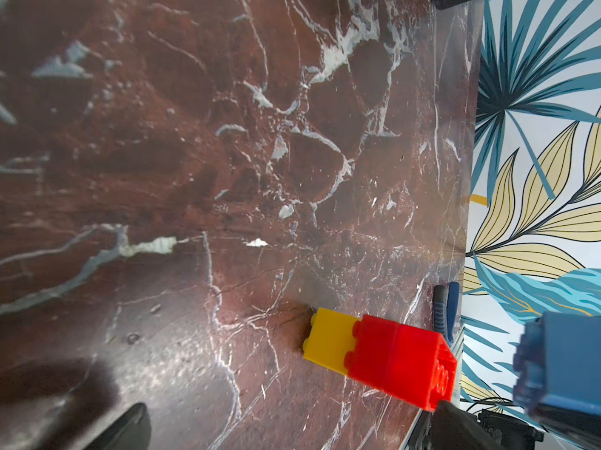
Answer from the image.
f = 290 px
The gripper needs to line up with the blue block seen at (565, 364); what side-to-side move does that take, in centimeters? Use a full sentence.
The arm's lateral step to align the jaws with the blue block seen at (565, 364) is 10.3 cm to the right.
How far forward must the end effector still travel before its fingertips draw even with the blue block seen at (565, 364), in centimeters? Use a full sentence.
The forward offset of the blue block seen at (565, 364) from the gripper's fingertips along the gripper's pointing direction is 1.5 cm.
